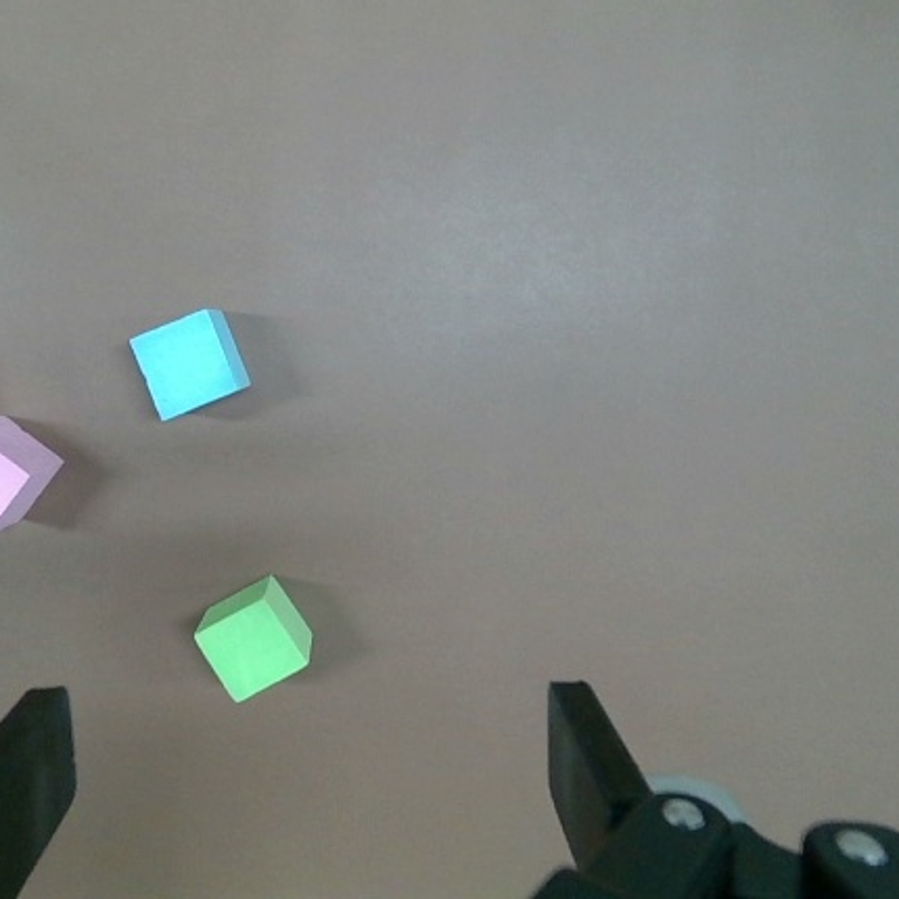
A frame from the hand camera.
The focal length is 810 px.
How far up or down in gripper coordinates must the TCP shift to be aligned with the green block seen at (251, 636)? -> Down: 6.1 inches
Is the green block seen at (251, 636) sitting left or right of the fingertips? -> Left
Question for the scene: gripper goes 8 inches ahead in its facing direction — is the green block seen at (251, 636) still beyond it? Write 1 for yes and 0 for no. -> 1
